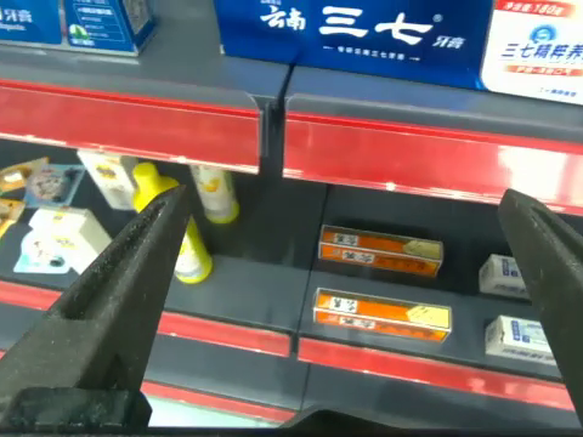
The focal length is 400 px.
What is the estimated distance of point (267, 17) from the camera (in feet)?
0.769

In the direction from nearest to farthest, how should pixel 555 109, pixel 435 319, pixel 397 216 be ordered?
pixel 555 109 < pixel 435 319 < pixel 397 216

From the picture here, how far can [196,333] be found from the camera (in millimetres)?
613

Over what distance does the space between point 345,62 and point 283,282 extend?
42.7 cm

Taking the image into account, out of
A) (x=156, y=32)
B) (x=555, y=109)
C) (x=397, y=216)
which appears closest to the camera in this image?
(x=555, y=109)

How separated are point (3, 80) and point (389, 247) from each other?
1.632ft

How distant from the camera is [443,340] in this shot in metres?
0.547

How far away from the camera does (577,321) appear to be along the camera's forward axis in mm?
87

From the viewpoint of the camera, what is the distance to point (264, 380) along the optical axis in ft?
2.999

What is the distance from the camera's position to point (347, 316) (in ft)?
1.801

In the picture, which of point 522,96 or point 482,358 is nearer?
point 522,96

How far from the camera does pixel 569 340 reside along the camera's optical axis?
0.090 m

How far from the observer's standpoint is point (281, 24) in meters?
0.236

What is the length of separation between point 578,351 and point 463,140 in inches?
6.07

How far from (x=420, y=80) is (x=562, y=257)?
0.173 meters

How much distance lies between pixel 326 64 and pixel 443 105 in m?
0.077

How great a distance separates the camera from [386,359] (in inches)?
22.00

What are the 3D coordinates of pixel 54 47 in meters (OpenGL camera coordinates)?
(-0.156, 0.112, -0.269)

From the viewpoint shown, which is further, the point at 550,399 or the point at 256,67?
the point at 550,399

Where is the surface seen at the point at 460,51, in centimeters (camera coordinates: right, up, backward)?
(9.5, 9.4, -21.7)

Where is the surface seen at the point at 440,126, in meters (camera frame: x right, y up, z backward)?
(0.085, 0.052, -0.220)

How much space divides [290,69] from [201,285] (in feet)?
1.447

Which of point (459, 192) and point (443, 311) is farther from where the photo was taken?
point (443, 311)
